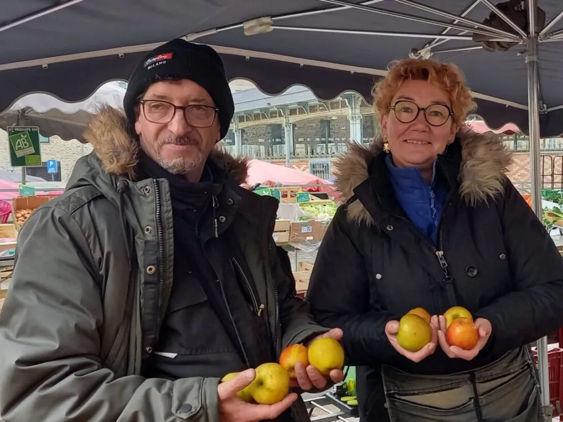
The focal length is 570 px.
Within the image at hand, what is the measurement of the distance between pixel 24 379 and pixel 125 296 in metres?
0.29

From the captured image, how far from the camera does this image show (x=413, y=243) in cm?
207

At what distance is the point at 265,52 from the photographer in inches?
137

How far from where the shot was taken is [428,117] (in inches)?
88.2

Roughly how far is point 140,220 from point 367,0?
1906 millimetres

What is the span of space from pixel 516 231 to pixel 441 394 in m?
0.66

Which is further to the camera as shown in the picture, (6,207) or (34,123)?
(6,207)

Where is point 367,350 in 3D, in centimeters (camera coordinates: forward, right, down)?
(204, 31, 50)

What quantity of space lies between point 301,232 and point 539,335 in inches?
211

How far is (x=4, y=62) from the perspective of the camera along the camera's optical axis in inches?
124

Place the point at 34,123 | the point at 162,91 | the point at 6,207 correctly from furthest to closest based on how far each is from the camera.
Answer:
1. the point at 6,207
2. the point at 34,123
3. the point at 162,91

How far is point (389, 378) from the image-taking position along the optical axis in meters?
2.14

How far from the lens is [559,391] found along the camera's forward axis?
3388mm

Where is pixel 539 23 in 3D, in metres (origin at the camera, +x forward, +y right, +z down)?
(2.91, 1.33, -0.96)

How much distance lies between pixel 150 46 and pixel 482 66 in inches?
93.9

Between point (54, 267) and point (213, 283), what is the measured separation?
0.46 meters

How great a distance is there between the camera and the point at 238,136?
37.5 metres

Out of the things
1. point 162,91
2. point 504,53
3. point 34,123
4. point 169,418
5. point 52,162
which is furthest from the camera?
point 52,162

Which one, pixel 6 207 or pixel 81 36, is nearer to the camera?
pixel 81 36

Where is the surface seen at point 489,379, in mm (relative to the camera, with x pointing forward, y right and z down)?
(2050, 755, 612)

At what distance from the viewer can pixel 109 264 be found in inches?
56.4

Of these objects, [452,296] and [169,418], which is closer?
[169,418]

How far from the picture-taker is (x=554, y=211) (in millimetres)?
9193
